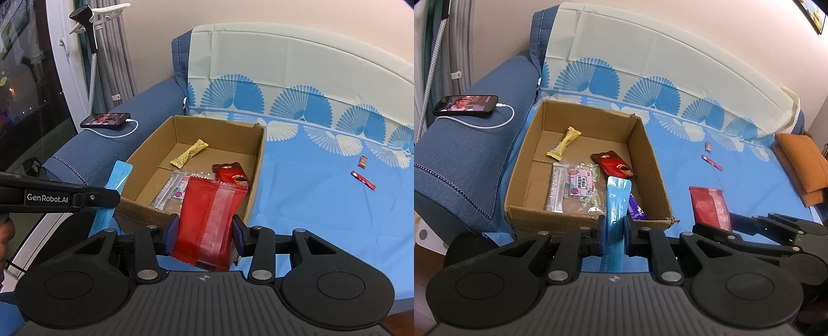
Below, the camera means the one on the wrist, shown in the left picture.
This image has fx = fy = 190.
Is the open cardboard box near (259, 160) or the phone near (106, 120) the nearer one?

open cardboard box

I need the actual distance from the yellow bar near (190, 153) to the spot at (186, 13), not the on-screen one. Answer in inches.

31.2

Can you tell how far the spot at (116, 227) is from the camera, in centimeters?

41.7

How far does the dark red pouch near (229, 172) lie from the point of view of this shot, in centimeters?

50.8

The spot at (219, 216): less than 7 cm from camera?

No

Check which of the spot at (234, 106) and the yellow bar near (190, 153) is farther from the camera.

spot at (234, 106)

